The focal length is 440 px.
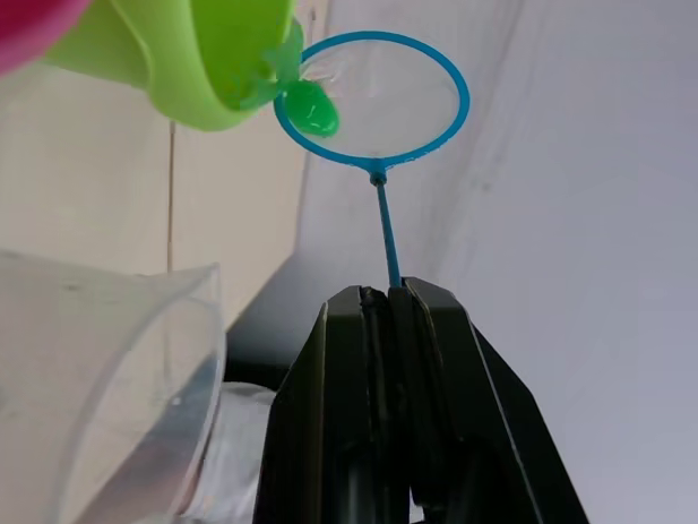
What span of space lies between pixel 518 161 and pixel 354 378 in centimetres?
67.0

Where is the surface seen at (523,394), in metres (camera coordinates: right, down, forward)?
(0.025, 0.019, 0.064)

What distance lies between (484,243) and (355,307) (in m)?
0.678

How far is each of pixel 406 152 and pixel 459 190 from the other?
1.759 ft

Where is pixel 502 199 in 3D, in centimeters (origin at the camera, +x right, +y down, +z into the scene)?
(23.8, -9.6, 68.7)

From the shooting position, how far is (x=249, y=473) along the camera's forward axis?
633 millimetres

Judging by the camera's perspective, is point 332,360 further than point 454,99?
No

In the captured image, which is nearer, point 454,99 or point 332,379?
point 332,379

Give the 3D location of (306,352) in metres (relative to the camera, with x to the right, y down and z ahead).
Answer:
(-0.007, 0.014, 0.070)

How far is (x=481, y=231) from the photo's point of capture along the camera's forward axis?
71.2 cm

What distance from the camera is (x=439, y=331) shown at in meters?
0.069

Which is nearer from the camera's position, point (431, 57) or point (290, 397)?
point (290, 397)

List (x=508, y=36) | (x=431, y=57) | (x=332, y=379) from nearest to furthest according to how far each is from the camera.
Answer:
(x=332, y=379), (x=431, y=57), (x=508, y=36)

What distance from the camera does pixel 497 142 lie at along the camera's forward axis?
2.152 feet

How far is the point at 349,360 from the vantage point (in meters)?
0.065

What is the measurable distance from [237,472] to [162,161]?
47.7 centimetres

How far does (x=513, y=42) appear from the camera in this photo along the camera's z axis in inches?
23.65

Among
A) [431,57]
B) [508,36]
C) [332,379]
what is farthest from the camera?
[508,36]

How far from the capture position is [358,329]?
7.1cm

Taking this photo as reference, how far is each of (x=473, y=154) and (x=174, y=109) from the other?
1.940 feet

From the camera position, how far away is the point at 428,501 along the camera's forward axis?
0.198 ft

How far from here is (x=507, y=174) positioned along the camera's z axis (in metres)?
0.671
